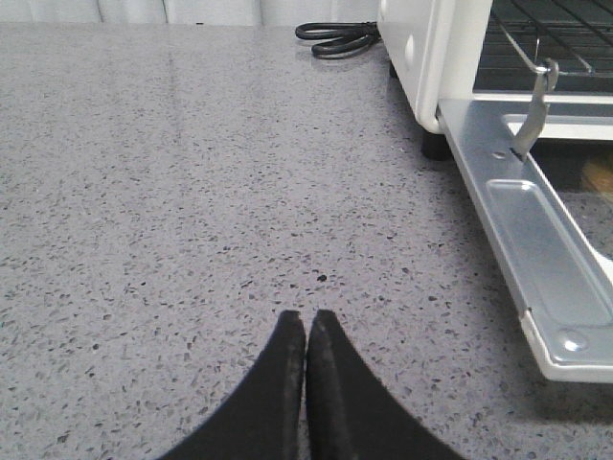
### Guess how far point (449,402) is from the lens.
15.3cm

### Check whether the distance from the camera to point (260,116) is below 50cm. True or false?
true

### depth of point (408,426)
6.8cm

